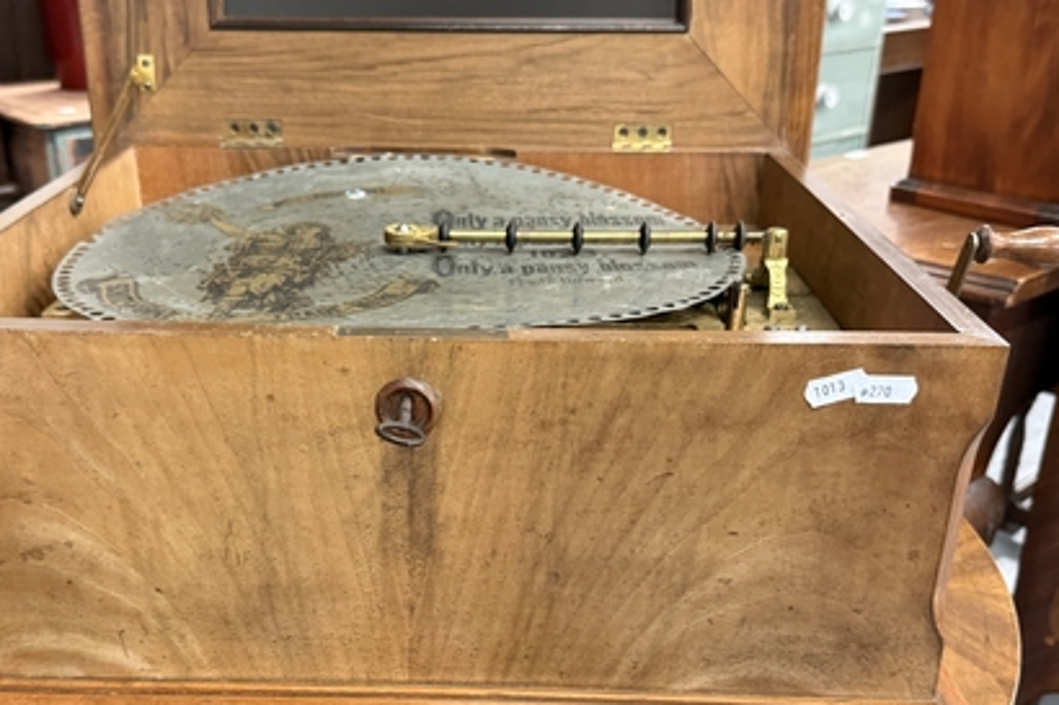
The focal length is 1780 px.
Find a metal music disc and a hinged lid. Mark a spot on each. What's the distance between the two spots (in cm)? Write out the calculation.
Metal music disc: pixel (365, 280), depth ≈ 94.4 cm
Hinged lid: pixel (461, 68), depth ≈ 117.4 cm
Gap in the image plane ≈ 15.8 cm
Depth gap = 117.4 − 94.4 = 23.0 cm
Distance = √(gap in the image plane² + depth gap²) = √(15.8² + 23.0²) = 27.9 cm
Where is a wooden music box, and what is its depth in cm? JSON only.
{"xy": [435, 440], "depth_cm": 79.1}
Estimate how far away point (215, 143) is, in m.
1.178
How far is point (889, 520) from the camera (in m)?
0.790
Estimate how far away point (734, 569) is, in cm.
80.3
